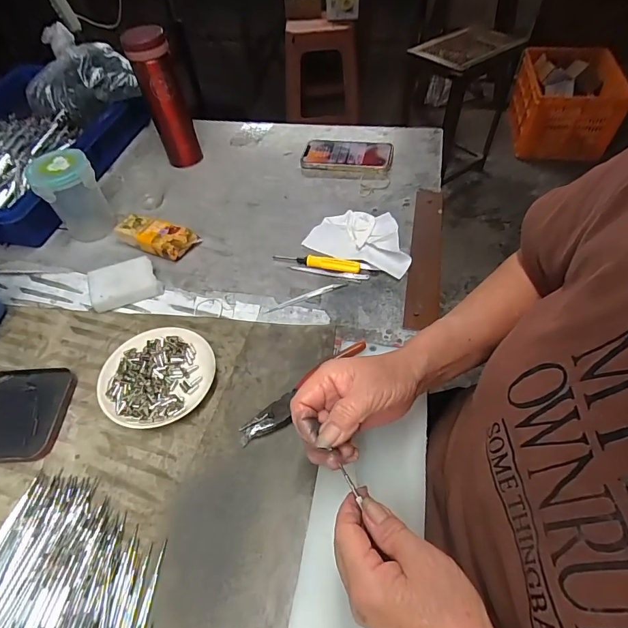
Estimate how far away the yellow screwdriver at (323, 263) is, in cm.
51.3
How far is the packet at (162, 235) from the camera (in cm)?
55.3
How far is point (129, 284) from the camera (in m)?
0.49
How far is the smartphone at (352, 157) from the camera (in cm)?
66.1
